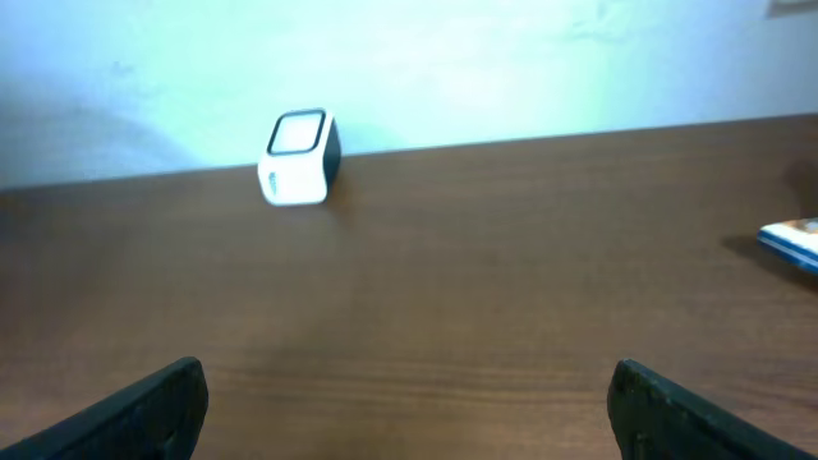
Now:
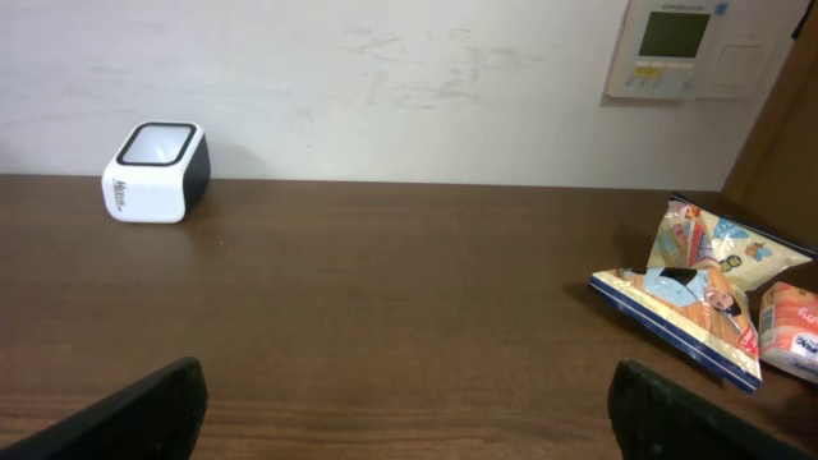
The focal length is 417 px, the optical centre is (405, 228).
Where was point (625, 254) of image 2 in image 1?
[802, 198]
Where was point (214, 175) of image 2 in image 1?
[344, 153]
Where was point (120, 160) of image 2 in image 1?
[270, 151]
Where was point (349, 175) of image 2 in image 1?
[470, 138]
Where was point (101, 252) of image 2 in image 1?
[268, 233]
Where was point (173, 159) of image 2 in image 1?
[311, 145]
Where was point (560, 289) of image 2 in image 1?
[719, 244]
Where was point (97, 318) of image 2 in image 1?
[277, 291]
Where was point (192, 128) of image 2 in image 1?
[323, 113]
